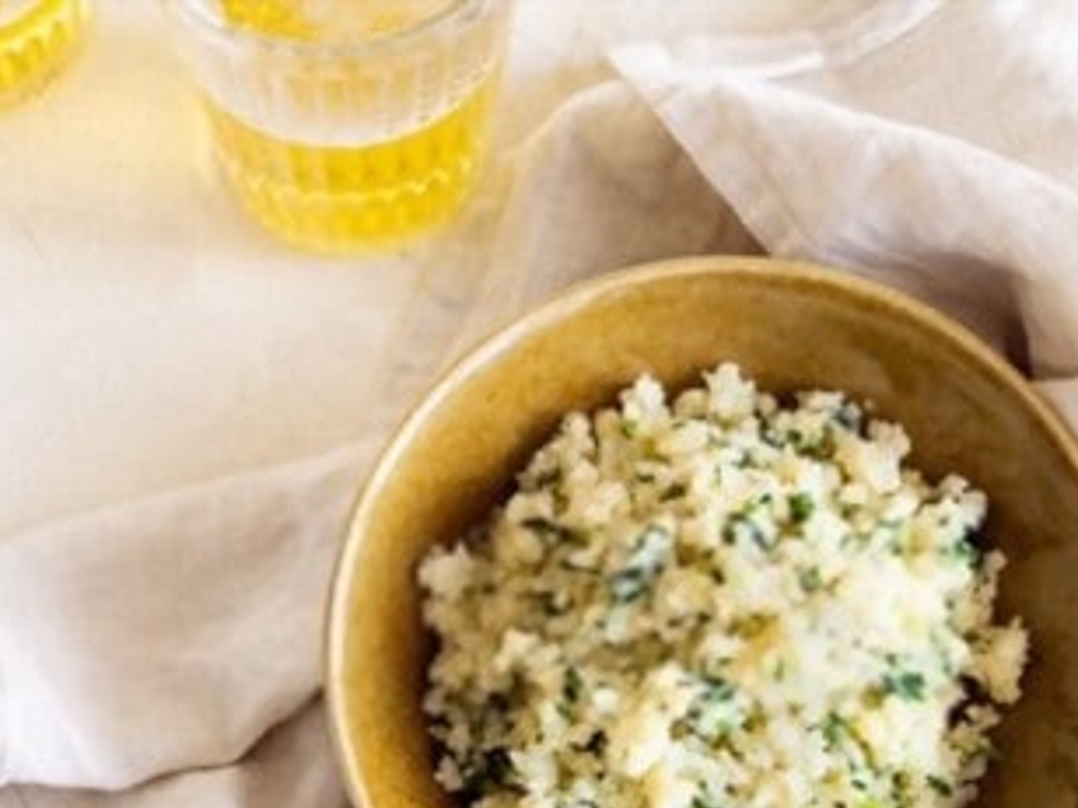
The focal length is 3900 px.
sensor-to-bowl rim at (x=932, y=327) distance = 90.3 cm
measured depth of the rice at (x=708, y=652) = 87.5 cm
distance from camera to the tan ceramic bowl at (x=943, y=435) = 92.1 cm
